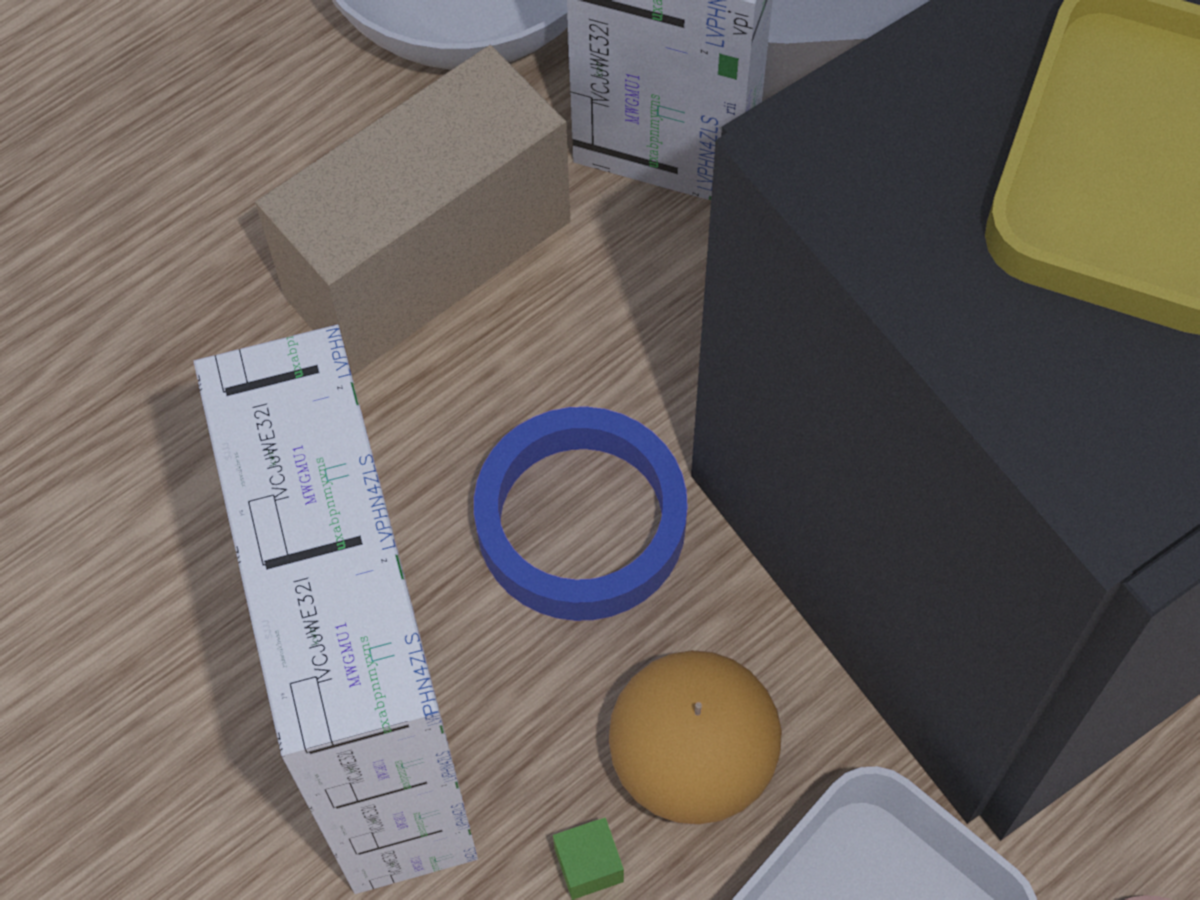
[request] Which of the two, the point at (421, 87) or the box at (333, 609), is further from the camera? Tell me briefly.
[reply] The point at (421, 87).
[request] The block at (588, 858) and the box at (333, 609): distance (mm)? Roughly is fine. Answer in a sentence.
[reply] The distance is about 211 millimeters.
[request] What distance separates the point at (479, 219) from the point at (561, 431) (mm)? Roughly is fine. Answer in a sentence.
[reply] They're about 107 millimeters apart.
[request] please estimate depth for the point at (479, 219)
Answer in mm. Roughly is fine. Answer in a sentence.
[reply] It's roughly 959 millimeters from the lens.
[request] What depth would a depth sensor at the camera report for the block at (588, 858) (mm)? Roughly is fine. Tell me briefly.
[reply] Depth: 865 millimeters.
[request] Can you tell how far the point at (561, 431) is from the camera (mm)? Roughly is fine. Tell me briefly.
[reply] Looks like 952 millimeters.
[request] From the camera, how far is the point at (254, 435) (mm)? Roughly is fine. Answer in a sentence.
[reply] The point at (254, 435) sits about 744 millimeters away.
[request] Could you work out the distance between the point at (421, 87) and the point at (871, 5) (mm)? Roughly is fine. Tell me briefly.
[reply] ~242 millimeters
